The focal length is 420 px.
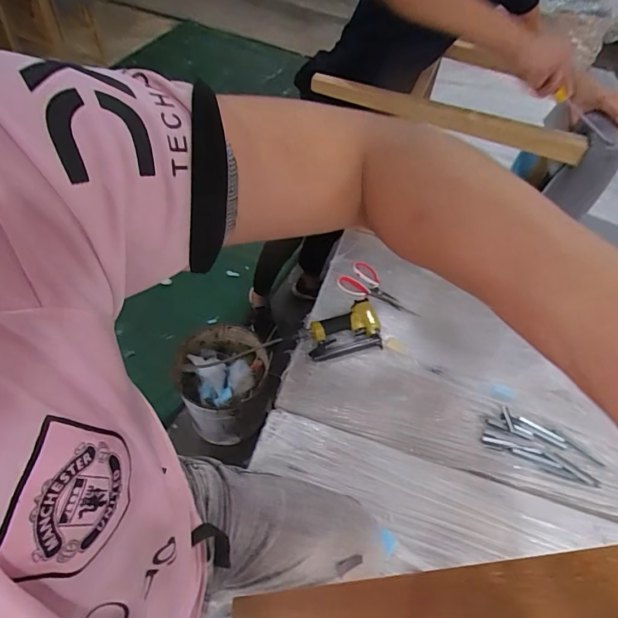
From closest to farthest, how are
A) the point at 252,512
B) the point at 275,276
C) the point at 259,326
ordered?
the point at 252,512, the point at 259,326, the point at 275,276

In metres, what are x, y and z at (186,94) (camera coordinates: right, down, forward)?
(-0.059, -0.104, 0.205)

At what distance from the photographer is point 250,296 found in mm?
1676

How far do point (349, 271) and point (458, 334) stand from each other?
13.12 inches

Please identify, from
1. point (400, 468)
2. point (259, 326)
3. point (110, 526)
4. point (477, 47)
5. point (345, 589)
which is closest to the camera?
point (110, 526)

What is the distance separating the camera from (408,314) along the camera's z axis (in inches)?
43.55

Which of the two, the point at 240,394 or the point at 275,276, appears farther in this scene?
the point at 275,276

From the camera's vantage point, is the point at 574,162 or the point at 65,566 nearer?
the point at 65,566

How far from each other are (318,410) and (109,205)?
80.4 cm

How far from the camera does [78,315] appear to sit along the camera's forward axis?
19.2 centimetres

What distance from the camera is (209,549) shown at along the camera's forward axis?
547 mm

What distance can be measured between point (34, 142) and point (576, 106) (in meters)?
1.122

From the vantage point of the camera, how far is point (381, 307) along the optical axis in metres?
1.114

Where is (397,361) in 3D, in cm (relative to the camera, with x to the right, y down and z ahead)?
(21.5, 12.6, 102.2)

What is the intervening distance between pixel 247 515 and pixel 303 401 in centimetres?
37.2

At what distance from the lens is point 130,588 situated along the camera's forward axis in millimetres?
275

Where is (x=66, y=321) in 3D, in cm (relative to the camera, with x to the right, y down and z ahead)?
(-10.8, 0.6, 18.8)

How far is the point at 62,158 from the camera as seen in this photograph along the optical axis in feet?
0.554

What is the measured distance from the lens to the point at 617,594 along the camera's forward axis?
19.6 centimetres

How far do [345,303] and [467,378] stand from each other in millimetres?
345

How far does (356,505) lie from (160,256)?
63.7 cm

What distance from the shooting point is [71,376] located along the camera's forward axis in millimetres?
198

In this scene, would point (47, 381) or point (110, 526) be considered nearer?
point (47, 381)
